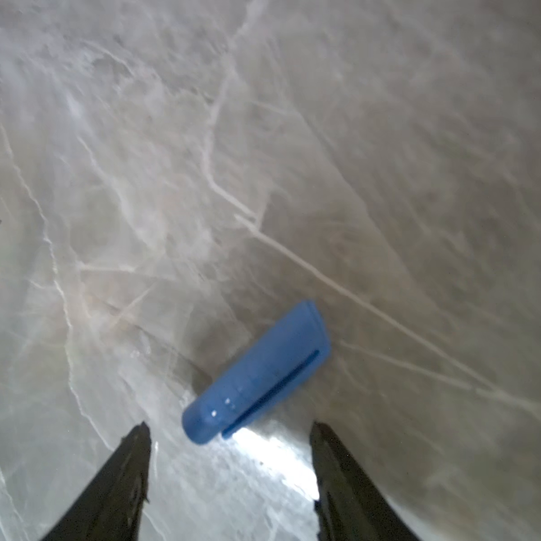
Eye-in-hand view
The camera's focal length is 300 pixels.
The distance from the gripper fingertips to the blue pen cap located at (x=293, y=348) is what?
35 mm.
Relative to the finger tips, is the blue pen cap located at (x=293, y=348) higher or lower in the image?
Higher.
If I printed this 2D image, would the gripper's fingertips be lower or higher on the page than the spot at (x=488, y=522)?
Higher.
